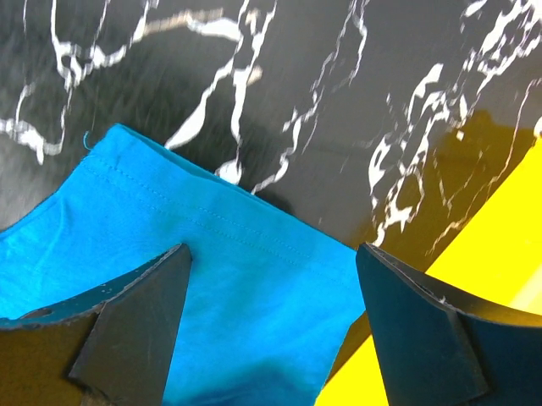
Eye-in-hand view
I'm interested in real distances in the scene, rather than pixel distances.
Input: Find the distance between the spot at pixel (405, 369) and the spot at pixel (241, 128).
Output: approx 11.2 centimeters
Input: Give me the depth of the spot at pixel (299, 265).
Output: 17.6 centimeters.
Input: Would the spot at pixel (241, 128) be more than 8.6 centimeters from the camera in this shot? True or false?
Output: true
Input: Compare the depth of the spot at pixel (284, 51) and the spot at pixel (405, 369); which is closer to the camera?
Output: The spot at pixel (405, 369) is nearer.
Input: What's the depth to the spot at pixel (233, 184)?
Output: Somewhere near 15.5 centimeters.
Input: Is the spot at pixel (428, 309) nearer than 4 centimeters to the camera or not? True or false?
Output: false
